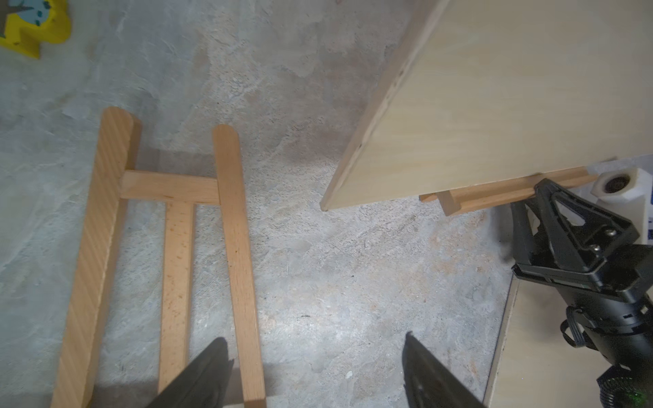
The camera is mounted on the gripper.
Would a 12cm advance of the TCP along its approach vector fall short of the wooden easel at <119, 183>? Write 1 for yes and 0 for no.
0

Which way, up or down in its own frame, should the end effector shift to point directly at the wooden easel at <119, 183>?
up

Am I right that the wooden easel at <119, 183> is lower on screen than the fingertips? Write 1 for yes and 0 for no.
0

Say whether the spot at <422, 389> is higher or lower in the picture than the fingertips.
lower

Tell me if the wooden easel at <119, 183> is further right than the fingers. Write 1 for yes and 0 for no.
0

